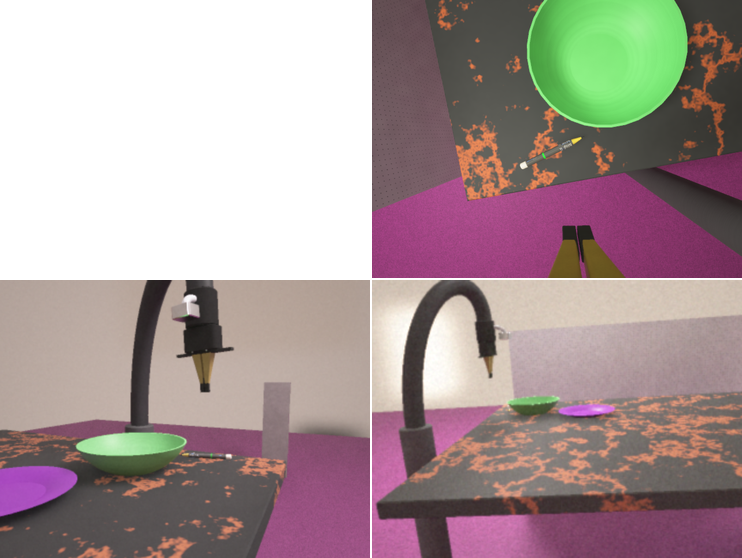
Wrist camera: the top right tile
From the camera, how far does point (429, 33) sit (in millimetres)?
679

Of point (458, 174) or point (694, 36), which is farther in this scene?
point (458, 174)

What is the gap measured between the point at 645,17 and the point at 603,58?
6.7 cm

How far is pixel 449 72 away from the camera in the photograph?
0.270 meters

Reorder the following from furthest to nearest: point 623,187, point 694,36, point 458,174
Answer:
point 623,187 > point 458,174 > point 694,36

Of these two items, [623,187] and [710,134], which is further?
[623,187]

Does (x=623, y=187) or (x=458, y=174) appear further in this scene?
(x=623, y=187)

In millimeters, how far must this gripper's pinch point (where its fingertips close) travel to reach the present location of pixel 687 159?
208

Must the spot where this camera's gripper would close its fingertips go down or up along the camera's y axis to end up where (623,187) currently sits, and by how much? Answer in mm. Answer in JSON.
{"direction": "down", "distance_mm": 181}

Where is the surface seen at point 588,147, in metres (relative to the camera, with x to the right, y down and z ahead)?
(0.047, 0.012, 0.258)

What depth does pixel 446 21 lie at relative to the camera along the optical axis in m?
0.268

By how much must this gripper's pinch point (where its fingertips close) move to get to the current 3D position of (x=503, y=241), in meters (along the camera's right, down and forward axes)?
(-0.311, 0.494, 0.840)

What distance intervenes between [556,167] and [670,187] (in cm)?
39.9

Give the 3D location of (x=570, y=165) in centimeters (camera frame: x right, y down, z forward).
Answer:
(2.0, 3.9, 26.1)

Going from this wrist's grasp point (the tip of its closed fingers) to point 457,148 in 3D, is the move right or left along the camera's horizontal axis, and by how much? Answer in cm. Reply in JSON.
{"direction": "left", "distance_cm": 16.7}

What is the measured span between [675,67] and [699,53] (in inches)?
2.93

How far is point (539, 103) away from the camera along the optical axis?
262mm

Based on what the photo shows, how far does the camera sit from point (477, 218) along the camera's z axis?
0.981 metres

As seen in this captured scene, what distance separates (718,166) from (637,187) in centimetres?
40.6

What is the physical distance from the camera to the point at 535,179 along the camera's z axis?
266 mm

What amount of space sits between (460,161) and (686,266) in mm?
1203

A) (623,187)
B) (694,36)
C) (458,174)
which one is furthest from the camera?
(623,187)

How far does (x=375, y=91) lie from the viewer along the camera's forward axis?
17.31 inches

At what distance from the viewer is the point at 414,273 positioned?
1.017 m

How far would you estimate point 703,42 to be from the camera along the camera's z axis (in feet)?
0.798

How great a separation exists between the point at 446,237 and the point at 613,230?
92.2 centimetres

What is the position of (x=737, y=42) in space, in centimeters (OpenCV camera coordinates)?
(24.3, -13.0, 24.0)
